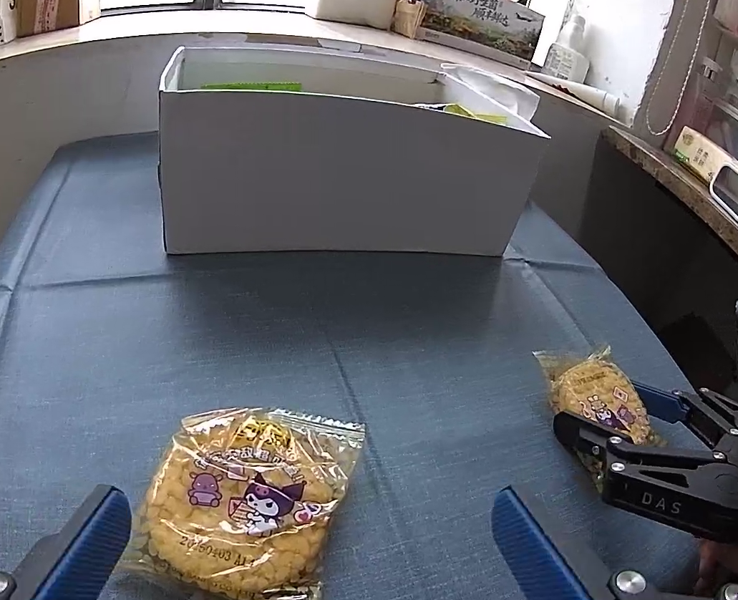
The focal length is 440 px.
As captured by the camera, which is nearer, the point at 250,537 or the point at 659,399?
the point at 250,537

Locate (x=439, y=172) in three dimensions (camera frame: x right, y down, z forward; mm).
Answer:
(53, -94, 314)

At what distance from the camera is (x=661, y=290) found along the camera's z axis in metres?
1.112

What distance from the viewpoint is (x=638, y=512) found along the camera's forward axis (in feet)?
0.537

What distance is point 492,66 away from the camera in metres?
0.685

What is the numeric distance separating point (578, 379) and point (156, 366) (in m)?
0.258

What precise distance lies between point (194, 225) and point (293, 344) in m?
0.113

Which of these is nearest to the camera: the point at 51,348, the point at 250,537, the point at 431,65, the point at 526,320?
the point at 250,537

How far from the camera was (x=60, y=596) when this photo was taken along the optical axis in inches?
2.11

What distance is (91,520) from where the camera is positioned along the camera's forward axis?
0.245ft

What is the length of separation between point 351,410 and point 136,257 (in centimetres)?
18.8

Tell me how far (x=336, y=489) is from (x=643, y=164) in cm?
72.0

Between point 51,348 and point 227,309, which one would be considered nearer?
point 51,348

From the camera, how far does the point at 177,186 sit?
260mm

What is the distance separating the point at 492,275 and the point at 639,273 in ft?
2.960

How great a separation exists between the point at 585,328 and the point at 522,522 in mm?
292

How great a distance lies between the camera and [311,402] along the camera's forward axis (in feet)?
0.731

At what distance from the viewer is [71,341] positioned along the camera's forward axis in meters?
0.212

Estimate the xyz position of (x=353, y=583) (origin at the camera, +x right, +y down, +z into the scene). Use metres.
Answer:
(-0.003, 0.116, 0.155)

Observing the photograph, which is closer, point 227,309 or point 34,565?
point 34,565

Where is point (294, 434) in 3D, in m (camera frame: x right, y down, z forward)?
(-0.033, 0.059, 0.187)

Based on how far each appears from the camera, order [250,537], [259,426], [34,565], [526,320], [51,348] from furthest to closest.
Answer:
[526,320] > [51,348] > [259,426] > [250,537] > [34,565]

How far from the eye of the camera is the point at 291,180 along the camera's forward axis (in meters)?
0.284
